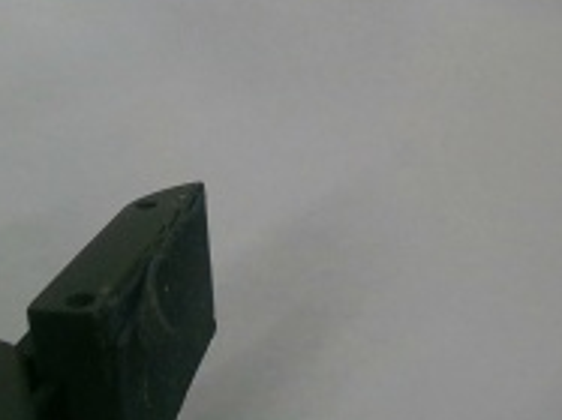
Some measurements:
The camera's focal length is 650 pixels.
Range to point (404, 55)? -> Looks like 22.4 cm.
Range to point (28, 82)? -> Looks like 17.5 cm.
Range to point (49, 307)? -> Looks like 6.9 cm.
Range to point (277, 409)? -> Looks like 14.7 cm.
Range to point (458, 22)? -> Looks like 24.3 cm.
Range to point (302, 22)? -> Looks like 21.8 cm.
